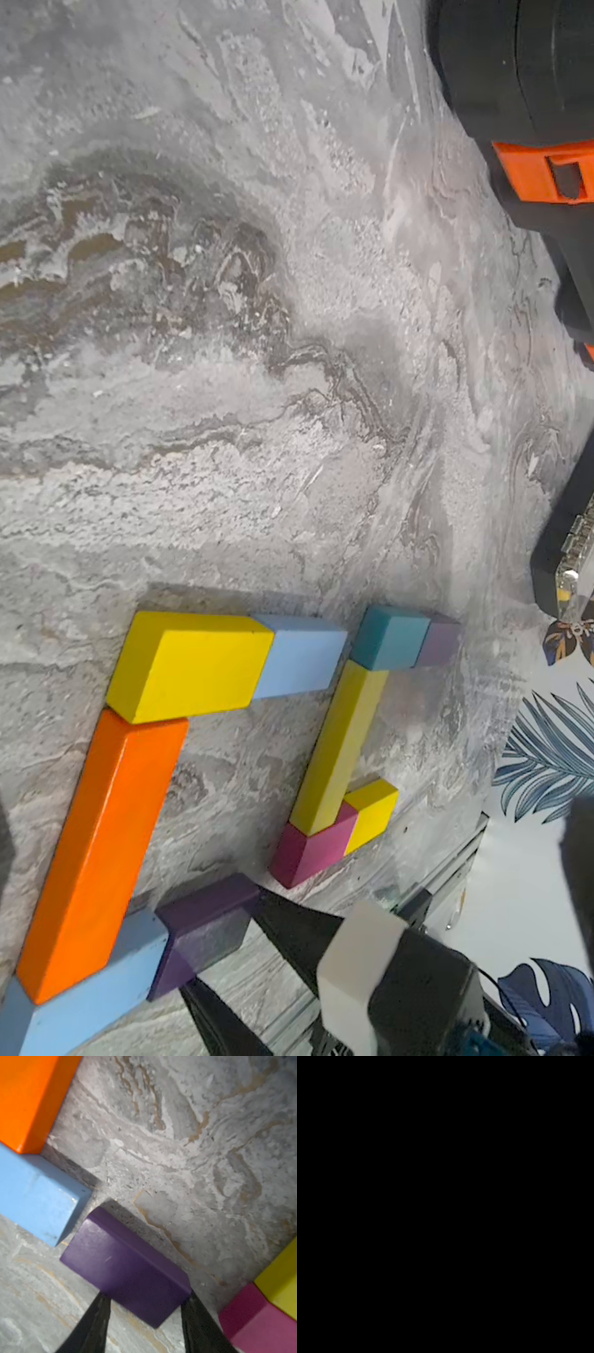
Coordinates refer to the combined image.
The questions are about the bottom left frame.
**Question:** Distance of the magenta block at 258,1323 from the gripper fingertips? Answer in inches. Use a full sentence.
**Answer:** Measured at the fingertips, my distance to the magenta block at 258,1323 is 2.2 in.

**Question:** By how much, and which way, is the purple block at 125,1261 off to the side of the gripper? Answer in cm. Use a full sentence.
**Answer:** The lateral move that lines the hand up with the purple block at 125,1261 is 1.1 cm to the left.

